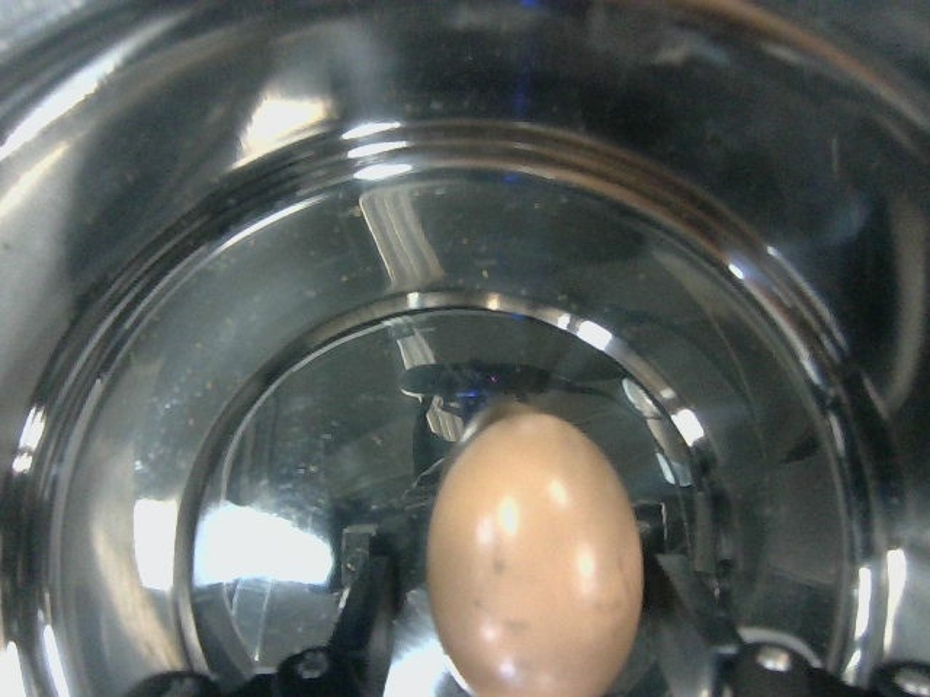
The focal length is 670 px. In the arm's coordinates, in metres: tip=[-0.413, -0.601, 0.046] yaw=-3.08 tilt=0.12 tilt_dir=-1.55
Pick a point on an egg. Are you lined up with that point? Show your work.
Egg: pixel (536, 559)
Where the gripper would land: (520, 591)
Offset right in the picture ~ 0.001 m
Offset up in the picture ~ 0.016 m
Picture right, in the arm's axes = (cos(yaw), sin(yaw)) = (cos(-3.08), sin(-3.08)) = (-0.998, -0.062)
Picture up, in the arm's axes = (-sin(yaw), cos(yaw)) = (0.062, -0.998)
Move = offset right * picture right + offset up * picture up = 0.001 * (-0.998, -0.062) + 0.016 * (0.062, -0.998) = (0.000, -0.016) m
Goal = tip + move = (-0.413, -0.601) + (0.000, -0.016) = (-0.413, -0.617) m
Distance to move = sqrt(0.000**2 + (-0.016)**2) = 0.016 m
Lined up (within 0.02 m)? 0.016 < 0.02, so yes
